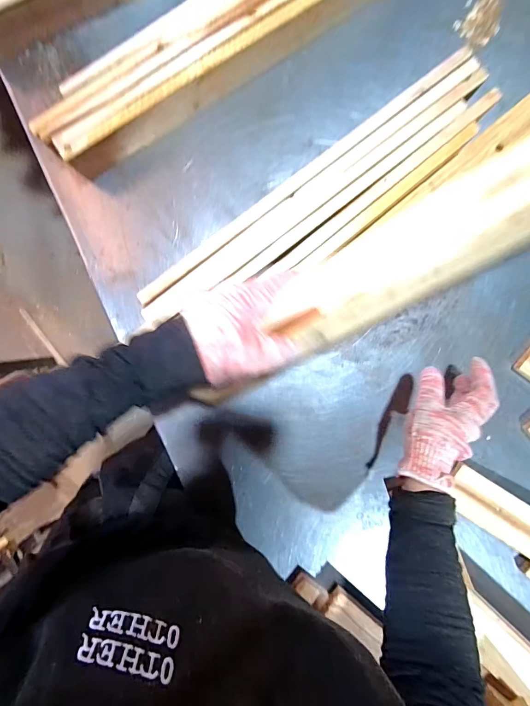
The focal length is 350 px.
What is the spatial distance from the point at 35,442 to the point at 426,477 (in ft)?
1.196

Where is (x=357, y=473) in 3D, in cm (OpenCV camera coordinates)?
(13.0, 17.0, 48.8)

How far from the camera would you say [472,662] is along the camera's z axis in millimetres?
309

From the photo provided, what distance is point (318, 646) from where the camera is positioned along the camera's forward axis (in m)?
0.203

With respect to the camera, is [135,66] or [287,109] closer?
[135,66]

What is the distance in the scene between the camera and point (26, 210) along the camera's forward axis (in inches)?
46.47

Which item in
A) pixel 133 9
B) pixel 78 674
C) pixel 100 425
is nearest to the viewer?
pixel 78 674

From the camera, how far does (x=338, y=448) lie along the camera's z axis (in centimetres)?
48.7

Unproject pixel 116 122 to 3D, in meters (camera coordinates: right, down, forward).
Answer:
(-0.175, -0.272, 0.409)

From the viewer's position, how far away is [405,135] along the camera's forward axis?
15.93 inches

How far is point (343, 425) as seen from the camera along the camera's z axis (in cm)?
48.5

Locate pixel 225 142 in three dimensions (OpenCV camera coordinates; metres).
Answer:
(-0.053, -0.282, 0.463)

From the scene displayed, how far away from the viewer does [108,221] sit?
471 mm

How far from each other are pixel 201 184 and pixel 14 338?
3.517 feet

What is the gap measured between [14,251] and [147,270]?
1.031 m

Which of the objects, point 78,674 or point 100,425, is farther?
point 100,425

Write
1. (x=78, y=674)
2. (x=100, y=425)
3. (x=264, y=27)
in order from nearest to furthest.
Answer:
(x=78, y=674)
(x=100, y=425)
(x=264, y=27)

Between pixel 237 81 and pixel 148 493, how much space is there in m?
0.549

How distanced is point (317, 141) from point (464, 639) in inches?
22.86

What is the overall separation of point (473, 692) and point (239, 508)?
0.299 metres

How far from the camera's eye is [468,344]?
1.582ft

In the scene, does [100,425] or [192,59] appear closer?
[100,425]

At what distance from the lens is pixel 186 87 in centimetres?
41.3
